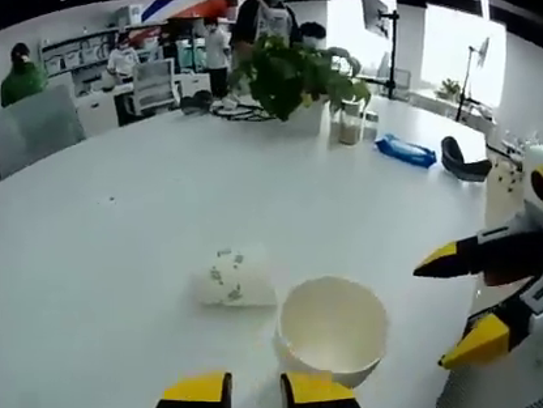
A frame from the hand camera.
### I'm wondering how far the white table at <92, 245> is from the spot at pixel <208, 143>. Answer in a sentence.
It comes to 0.439 m.

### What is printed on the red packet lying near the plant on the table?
The packet near the plant is blue, not red, and any print on it is too blurry to read.

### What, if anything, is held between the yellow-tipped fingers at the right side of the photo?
Nothing is held between those fingers; they are open and empty.

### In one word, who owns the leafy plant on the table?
Unknown

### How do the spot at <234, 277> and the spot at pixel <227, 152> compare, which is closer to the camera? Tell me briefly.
the spot at <234, 277>

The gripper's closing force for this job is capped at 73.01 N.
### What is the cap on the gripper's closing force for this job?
The closing force is capped at 73.01 N.

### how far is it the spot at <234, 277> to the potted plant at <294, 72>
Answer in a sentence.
They're about 0.575 m apart.

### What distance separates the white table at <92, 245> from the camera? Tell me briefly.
About 0.362 m from the camera.

